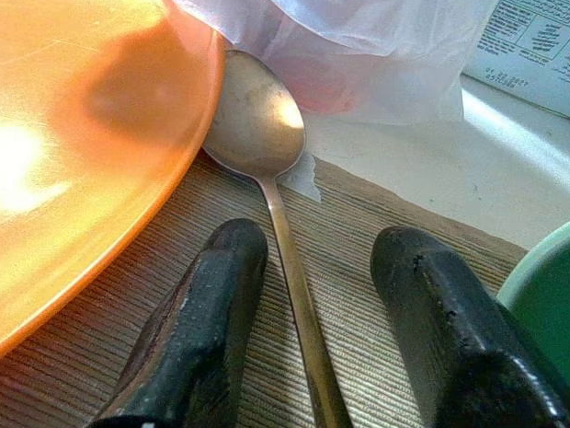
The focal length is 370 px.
Q: Figure out the depth difference between the surface at <518, 192> and the closer surface at <251, 315>
A: 6.2 cm
Q: Find the depth of the surface at <54, 252>.
A: 8.6 cm
Q: How far off is the surface at <182, 208> from whoever took this picture?
A: 10.6 cm
Q: What's the distance from my viewpoint to the surface at <148, 150>?
A: 10.6 cm
Q: Give me the depth of the surface at <193, 148>.
A: 10.6 cm
Q: How far off is the surface at <255, 318> from the surface at <251, 315>?
A: 0.6 cm
